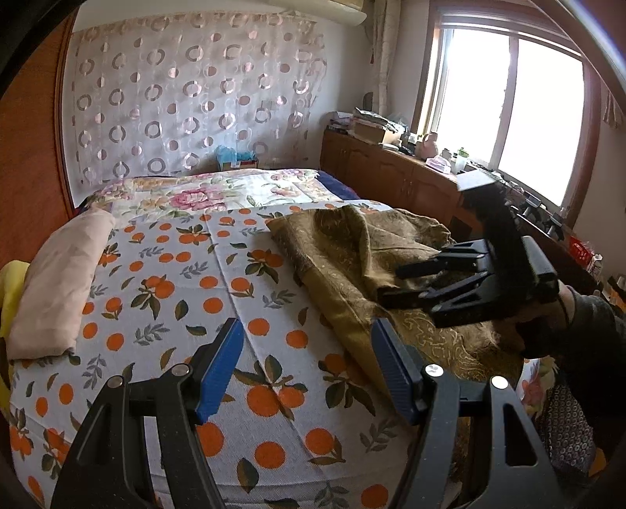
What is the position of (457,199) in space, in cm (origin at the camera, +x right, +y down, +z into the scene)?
(87.5, -36.9, 116.2)

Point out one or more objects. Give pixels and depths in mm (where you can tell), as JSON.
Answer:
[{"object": "cluttered wooden cabinet", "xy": [391, 172], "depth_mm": 1541}, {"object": "orange-print sheet", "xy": [196, 274], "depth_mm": 251}, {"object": "olive-gold patterned cloth", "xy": [352, 250], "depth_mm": 315}, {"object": "floral quilt", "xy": [219, 191], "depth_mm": 1084}, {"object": "folded pale pink cloth", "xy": [58, 282]}]

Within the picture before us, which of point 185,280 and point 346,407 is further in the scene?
point 185,280

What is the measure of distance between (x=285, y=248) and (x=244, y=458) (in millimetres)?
241

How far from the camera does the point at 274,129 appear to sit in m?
1.821

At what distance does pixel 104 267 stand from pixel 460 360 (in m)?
0.410

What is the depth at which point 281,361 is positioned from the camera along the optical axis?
18.7cm

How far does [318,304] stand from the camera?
9.40 inches

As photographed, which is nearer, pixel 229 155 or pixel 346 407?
pixel 346 407

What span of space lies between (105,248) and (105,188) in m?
1.056

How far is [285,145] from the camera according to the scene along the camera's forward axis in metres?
1.948

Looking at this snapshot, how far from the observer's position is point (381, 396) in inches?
6.69

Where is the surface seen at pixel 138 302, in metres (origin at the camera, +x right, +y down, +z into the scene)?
(-0.173, 0.040, 0.202)

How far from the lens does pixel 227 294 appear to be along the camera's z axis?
0.776 ft

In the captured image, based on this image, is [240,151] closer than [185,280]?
No

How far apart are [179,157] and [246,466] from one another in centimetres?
204.5

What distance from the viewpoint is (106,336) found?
161 mm

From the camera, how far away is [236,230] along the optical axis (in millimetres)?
335
